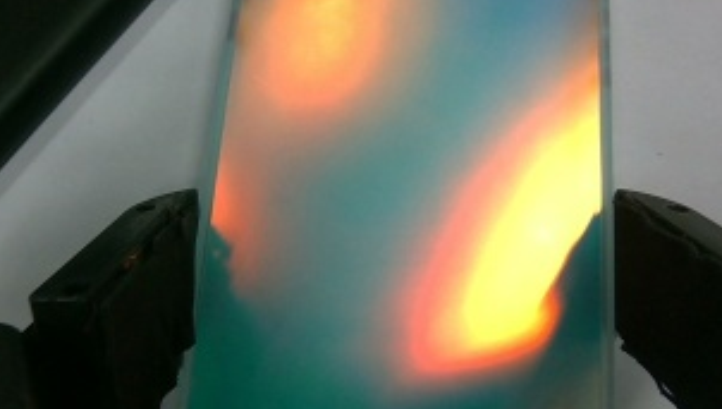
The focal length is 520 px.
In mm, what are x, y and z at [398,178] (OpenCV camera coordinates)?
(7, -5, 93)

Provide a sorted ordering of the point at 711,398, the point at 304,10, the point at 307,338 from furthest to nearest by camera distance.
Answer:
the point at 304,10 > the point at 307,338 > the point at 711,398

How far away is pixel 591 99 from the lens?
0.105 meters

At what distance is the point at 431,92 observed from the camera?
0.095 m

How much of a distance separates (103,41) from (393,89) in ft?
0.201

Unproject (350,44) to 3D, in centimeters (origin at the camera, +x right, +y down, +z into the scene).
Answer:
(-0.2, -3.2, 10.3)

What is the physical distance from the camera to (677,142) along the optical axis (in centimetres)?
10.5

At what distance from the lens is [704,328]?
0.069 meters

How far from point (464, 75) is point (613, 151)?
35mm

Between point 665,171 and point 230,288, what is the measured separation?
87mm

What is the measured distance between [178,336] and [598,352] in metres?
0.069

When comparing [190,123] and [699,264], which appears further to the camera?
[190,123]

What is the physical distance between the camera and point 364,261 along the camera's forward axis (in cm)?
9.0

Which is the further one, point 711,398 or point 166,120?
point 166,120

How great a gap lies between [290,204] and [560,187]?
4.8 centimetres

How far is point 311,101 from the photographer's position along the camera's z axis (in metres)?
0.095

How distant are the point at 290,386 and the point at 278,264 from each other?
2.1 cm

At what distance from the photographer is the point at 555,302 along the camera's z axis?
0.088 meters

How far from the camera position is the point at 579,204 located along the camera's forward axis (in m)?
0.091

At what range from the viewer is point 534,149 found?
0.093 meters

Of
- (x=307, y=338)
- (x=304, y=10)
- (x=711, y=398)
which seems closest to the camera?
(x=711, y=398)

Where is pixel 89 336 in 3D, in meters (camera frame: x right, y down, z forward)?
(-0.032, 0.016, 0.061)
